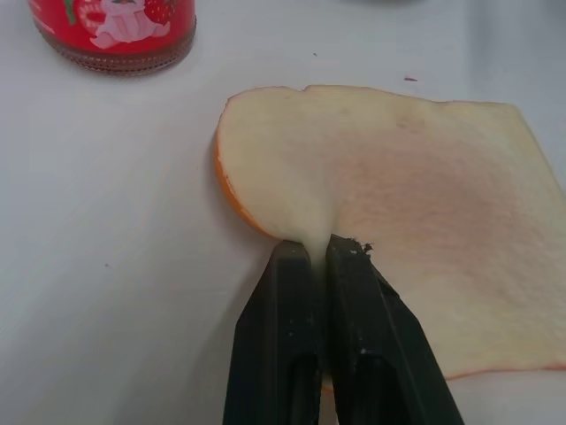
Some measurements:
Please determine whether the bread slice @ <416, 222> is closer to the camera than the spot at pixel <52, 360>. Return a boolean.
Answer: false
Which is nearer to the camera, would you say: the spot at pixel <112, 88> or the spot at pixel <479, 348>?
Answer: the spot at pixel <479, 348>
Straight-line distance, the spot at pixel <459, 199> to the bread slice @ <416, 222>?
Answer: ~0.020 meters
What's the distance from my viewpoint to the spot at pixel <459, 199>?
Answer: ~0.116 meters
Distance of the spot at pixel <112, 88> relative to the spot at pixel <52, 360>?
Answer: ~0.093 meters
distance from camera to the spot at pixel <286, 136>?
Answer: ~0.111 meters
How far into the scene is the spot at pixel <115, 374>, counting from the camera?
Answer: ~0.084 meters
